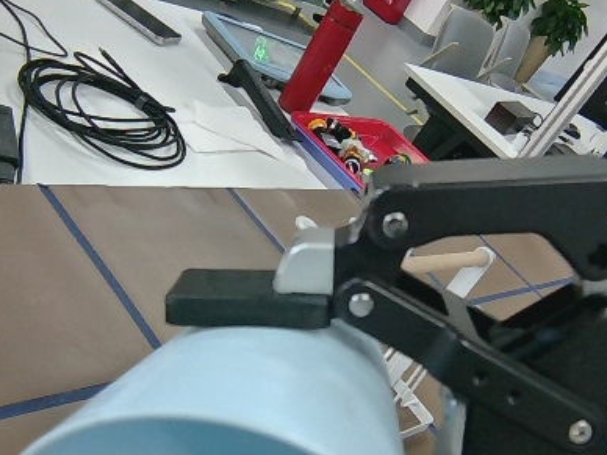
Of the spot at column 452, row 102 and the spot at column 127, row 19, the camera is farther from the spot at column 452, row 102.
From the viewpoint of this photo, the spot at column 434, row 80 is 2.2 metres away.
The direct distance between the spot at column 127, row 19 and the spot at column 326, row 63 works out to 0.4 metres.
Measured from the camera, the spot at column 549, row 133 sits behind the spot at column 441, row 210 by 1.1 metres.
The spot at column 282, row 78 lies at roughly 1.4 metres from the camera.
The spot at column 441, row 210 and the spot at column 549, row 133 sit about 1.2 metres from each other.
